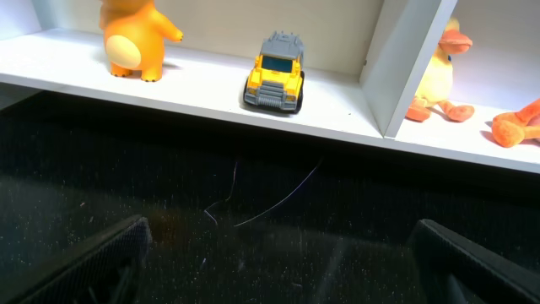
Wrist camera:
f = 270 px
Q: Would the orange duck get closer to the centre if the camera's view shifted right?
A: no
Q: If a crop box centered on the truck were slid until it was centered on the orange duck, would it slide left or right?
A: left
